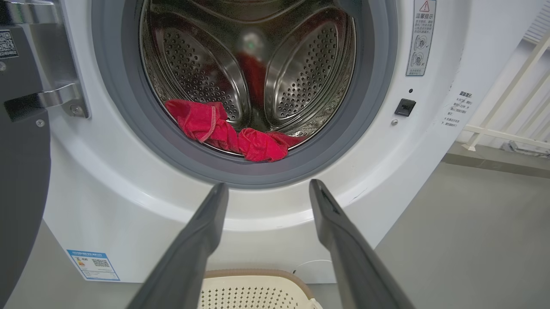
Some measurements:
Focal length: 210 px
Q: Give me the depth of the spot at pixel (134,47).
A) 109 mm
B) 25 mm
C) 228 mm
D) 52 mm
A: C
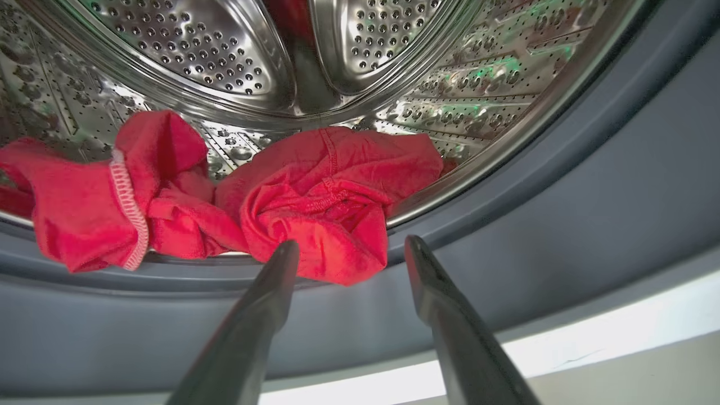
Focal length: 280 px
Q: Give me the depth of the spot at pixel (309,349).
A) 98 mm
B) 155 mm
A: B
